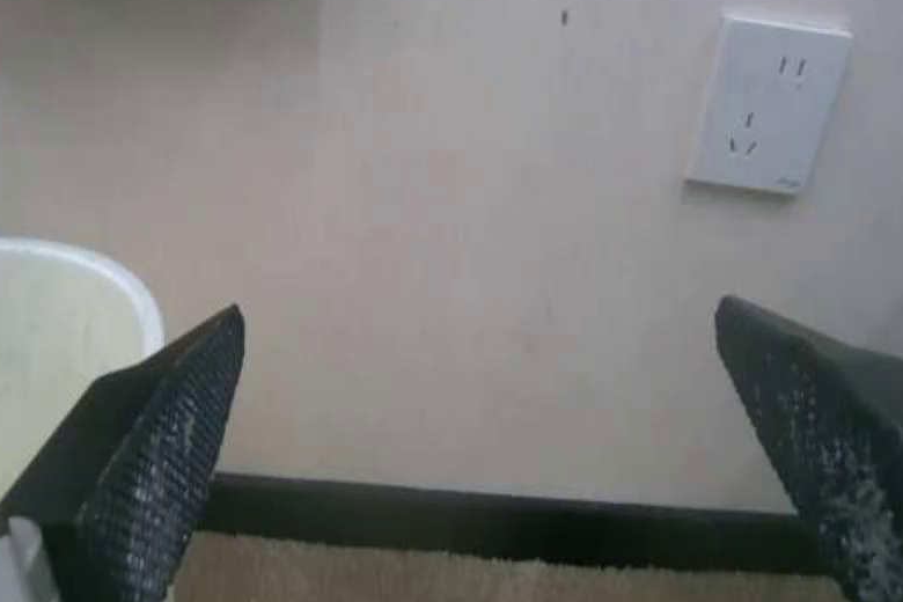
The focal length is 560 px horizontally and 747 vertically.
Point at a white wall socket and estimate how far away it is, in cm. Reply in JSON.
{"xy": [765, 103], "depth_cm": 39.5}
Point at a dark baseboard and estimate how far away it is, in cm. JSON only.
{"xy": [521, 527], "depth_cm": 55.0}
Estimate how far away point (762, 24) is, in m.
0.38
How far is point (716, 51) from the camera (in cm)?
38.3
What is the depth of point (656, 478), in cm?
53.3
